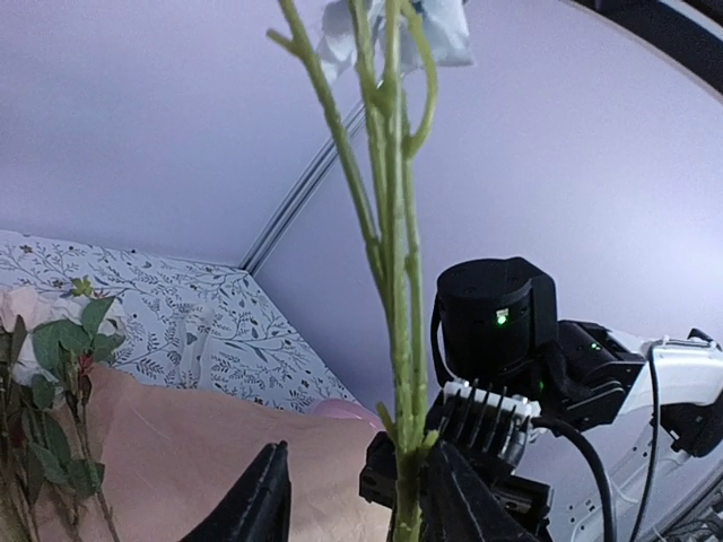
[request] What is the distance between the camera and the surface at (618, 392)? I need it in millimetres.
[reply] Approximately 209 millimetres
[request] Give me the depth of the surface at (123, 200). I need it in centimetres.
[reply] Approximately 52.6 centimetres
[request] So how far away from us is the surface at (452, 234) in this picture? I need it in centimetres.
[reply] Approximately 69.5 centimetres
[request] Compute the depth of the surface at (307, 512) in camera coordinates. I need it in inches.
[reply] Approximately 11.4 inches
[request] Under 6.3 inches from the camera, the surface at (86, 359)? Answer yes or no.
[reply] No
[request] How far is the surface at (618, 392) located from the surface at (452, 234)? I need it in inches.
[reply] Approximately 20.0 inches
